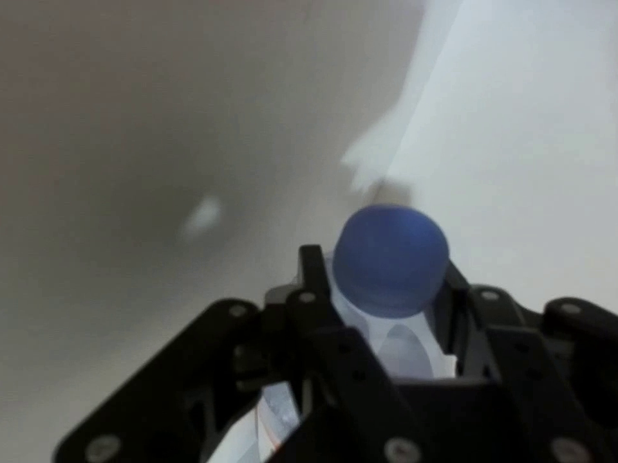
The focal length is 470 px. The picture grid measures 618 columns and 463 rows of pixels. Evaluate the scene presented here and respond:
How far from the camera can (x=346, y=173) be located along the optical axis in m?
0.23

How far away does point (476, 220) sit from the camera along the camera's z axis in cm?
27.9

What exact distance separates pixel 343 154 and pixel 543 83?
119 millimetres

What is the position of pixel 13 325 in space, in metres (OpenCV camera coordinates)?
(-0.058, 0.019, 0.091)

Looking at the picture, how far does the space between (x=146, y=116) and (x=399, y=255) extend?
87mm

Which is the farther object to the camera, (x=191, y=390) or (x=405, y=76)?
(x=405, y=76)

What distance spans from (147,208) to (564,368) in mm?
109

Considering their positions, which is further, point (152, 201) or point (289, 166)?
point (289, 166)

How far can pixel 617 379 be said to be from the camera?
0.375ft

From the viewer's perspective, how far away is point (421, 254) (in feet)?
0.49

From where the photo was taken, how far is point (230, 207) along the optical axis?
0.14 m

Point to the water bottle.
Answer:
[391, 289]

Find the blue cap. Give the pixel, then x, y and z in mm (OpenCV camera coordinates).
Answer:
(391, 254), at (26, 7, 149)

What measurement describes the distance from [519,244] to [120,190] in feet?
0.77

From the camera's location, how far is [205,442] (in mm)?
97

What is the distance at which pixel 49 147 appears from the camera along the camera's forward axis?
0.08 meters

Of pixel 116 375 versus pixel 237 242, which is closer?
pixel 116 375

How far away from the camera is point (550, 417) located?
78 mm

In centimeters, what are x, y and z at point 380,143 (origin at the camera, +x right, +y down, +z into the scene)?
(3.9, -4.8, 25.7)
